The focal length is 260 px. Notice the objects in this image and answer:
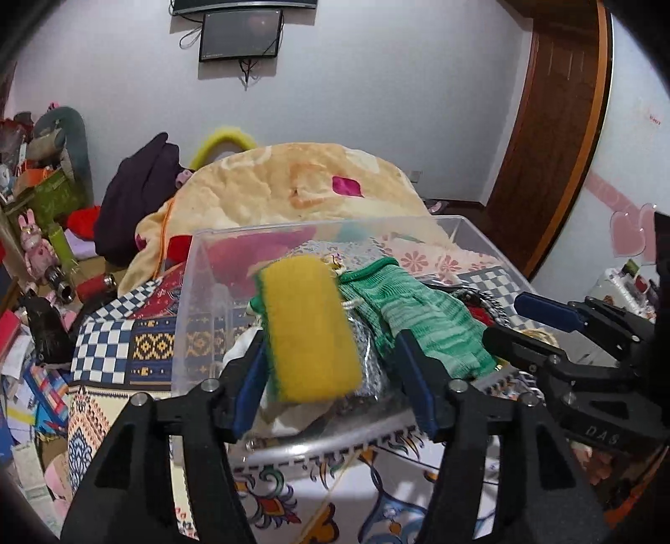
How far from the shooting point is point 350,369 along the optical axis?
0.099 metres

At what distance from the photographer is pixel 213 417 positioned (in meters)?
0.062

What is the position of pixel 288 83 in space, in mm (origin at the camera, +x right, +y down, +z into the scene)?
(-248, -994, 1089)

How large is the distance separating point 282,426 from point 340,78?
154.2cm

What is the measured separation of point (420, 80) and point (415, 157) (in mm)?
569

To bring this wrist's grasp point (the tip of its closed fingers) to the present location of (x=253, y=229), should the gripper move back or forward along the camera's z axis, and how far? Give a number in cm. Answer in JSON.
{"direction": "forward", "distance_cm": 5.9}

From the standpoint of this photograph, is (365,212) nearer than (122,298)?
No

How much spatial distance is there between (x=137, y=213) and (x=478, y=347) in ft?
2.414

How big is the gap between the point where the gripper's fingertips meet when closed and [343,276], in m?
0.053

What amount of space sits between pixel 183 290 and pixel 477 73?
2.136 m

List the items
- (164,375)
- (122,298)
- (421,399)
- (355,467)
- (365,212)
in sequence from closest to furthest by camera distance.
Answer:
(421,399) → (355,467) → (164,375) → (122,298) → (365,212)

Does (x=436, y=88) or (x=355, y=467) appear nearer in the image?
(x=355, y=467)

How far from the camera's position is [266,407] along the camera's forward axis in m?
0.119

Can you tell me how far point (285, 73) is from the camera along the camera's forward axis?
1045 millimetres

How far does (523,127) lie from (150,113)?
261.3 centimetres

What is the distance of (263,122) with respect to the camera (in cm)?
120.2

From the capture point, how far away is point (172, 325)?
195 mm

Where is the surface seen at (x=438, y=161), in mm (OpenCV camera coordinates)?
(780, -820, 1716)

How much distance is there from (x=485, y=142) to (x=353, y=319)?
227.4cm

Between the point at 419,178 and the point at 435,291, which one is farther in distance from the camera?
the point at 419,178

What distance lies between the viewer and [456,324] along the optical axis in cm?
13.3

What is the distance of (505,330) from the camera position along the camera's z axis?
0.387 ft

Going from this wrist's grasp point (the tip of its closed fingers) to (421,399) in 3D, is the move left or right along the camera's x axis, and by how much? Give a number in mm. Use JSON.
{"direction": "right", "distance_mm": 29}

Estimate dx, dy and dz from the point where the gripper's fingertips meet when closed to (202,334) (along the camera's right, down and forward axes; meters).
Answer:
(-0.081, 0.005, 0.008)

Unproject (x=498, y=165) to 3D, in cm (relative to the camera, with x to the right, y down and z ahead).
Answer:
(145.5, -94.0, 183.0)

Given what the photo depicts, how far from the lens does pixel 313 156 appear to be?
0.679 metres

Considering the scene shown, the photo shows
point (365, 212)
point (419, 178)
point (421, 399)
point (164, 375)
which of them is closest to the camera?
point (421, 399)
